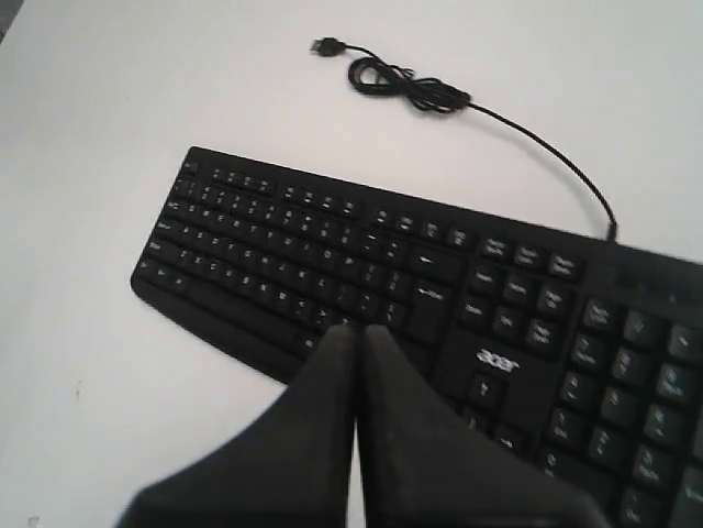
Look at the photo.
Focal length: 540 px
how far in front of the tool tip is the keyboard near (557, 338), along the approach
14.4 cm
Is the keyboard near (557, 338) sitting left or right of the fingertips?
right
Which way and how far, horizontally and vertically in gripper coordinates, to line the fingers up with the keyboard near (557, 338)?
right 10.6 cm / down 7.1 cm
